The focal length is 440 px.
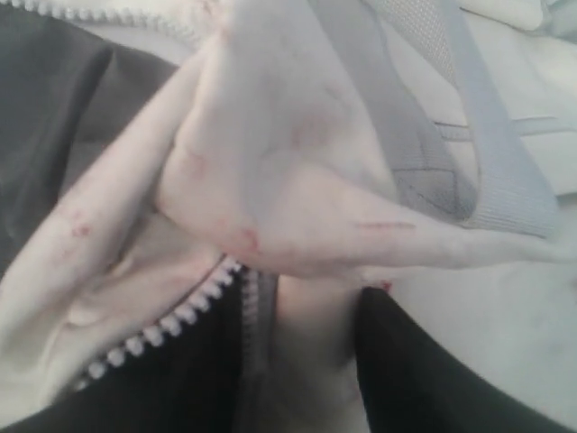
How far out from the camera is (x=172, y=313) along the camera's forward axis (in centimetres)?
8.9

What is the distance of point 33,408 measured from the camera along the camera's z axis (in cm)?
8.6

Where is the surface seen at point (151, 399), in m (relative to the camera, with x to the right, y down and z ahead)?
(-0.020, 0.030, 0.067)

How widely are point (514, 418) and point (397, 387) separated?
23 millimetres

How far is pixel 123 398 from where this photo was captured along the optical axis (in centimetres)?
6.7

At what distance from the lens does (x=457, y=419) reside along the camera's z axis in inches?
2.53

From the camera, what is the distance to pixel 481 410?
6.7cm

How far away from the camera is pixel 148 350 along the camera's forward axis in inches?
3.27

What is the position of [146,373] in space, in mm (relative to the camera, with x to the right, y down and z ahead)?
(-23, 29, 74)

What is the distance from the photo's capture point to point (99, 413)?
0.063 m

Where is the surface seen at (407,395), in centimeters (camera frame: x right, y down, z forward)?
(2.1, 3.5, 7.8)

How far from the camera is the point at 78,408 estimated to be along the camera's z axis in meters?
0.064

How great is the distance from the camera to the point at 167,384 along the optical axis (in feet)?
0.235

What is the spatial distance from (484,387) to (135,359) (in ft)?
0.195

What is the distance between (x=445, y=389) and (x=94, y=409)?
54 millimetres
